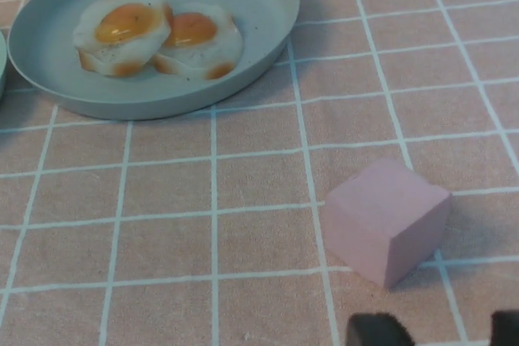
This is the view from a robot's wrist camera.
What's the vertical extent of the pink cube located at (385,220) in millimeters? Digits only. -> 36
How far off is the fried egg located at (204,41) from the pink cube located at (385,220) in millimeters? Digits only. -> 205
